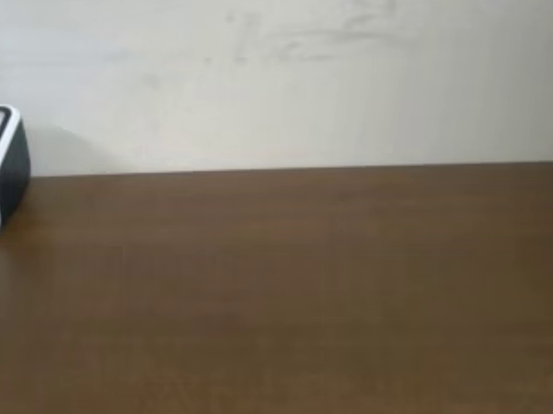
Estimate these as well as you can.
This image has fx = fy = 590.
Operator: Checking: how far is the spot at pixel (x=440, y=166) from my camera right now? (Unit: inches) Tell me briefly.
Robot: The camera is separated from the spot at pixel (x=440, y=166) by 25.0 in.
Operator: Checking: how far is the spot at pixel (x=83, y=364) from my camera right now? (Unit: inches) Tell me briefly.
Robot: The camera is separated from the spot at pixel (x=83, y=364) by 13.9 in.
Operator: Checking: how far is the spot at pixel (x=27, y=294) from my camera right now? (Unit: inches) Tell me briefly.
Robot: The camera is separated from the spot at pixel (x=27, y=294) by 16.5 in.
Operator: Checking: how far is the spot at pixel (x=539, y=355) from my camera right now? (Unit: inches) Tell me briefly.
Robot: The camera is separated from the spot at pixel (x=539, y=355) by 14.7 in.
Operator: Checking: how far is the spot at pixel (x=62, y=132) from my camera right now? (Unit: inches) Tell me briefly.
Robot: The camera is separated from the spot at pixel (x=62, y=132) by 23.7 in.
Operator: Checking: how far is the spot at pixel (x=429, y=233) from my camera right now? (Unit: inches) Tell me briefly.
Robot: The camera is separated from the spot at pixel (x=429, y=233) by 20.0 in.
